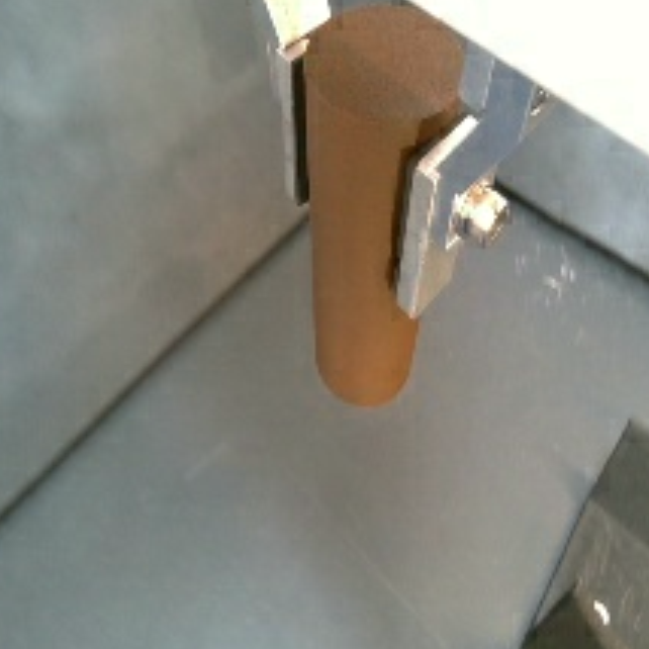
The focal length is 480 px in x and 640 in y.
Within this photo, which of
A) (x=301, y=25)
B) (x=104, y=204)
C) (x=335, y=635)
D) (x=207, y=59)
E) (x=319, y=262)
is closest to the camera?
(x=301, y=25)

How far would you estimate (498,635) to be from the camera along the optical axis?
0.788 feet

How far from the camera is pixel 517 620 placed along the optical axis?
243 millimetres

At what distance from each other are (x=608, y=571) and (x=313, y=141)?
23.2 cm

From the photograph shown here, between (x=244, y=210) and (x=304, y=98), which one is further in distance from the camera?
(x=244, y=210)

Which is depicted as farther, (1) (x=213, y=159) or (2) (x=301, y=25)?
(1) (x=213, y=159)

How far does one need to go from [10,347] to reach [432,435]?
0.256 meters

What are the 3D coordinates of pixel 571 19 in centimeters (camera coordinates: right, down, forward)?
(3.4, -3.2, 6.4)

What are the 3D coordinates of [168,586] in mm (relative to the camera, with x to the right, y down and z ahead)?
(-86, 108, 261)

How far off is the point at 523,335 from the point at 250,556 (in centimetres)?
21.1

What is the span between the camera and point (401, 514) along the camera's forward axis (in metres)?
0.273

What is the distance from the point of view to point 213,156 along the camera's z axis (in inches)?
13.59

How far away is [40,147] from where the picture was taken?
0.288 m

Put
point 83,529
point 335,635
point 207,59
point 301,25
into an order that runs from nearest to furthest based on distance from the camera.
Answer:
1. point 301,25
2. point 335,635
3. point 83,529
4. point 207,59

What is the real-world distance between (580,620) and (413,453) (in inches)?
4.77

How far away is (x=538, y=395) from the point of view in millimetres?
305

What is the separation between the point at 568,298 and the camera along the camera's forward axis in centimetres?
34.1

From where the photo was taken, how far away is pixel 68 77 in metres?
0.296

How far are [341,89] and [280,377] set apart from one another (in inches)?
8.46

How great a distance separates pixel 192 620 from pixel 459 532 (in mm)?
150

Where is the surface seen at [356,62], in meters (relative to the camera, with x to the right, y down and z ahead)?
(0.009, -0.054, 0.129)

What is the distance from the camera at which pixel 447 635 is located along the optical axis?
0.793ft

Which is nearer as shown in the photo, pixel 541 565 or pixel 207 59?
pixel 541 565
